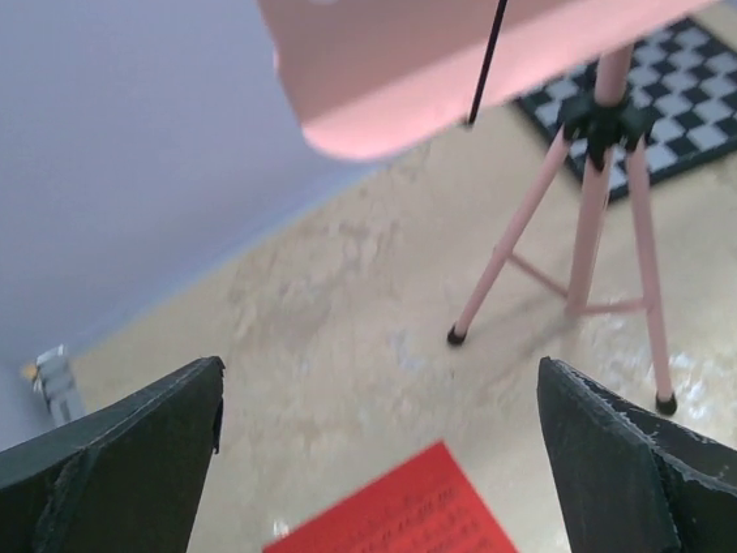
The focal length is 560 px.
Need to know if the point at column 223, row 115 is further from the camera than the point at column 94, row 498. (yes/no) Yes.
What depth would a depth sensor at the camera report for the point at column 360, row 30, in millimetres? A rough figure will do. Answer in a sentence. That's 219 millimeters.
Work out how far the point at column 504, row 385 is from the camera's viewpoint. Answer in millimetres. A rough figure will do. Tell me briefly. Estimated at 592 millimeters.
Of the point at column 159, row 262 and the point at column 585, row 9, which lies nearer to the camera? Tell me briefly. Looks like the point at column 585, row 9.
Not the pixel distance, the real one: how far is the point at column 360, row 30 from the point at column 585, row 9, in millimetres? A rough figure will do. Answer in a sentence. I get 104 millimeters.
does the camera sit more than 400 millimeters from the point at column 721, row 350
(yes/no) Yes.
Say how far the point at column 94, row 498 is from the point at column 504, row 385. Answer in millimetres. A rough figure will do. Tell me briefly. ~543 millimeters
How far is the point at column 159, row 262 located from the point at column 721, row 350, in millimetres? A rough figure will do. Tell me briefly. About 685 millimeters.
